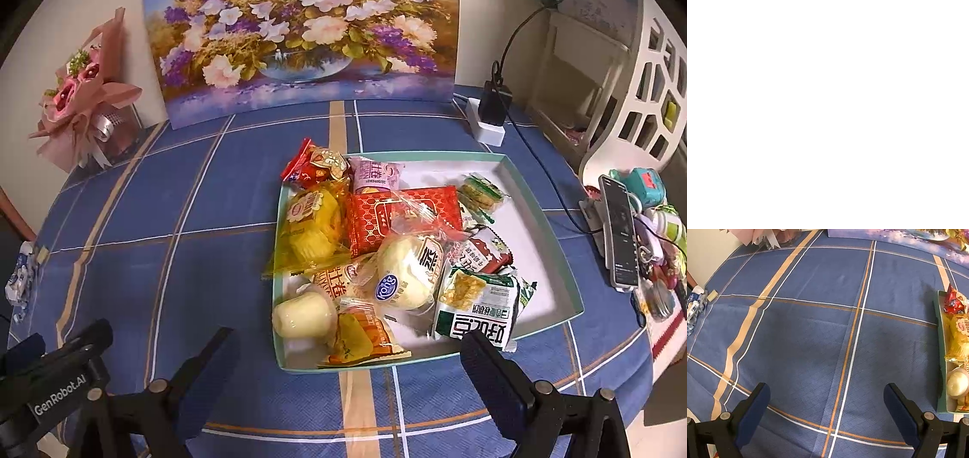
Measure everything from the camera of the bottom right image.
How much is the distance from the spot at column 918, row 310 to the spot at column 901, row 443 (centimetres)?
24 cm.
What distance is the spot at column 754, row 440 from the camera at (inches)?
8 in.
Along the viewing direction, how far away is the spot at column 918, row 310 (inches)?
10 in.
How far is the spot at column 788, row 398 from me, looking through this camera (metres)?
0.22 m.
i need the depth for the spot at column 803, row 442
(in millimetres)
185 mm.
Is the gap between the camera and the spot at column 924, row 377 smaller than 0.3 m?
Yes.
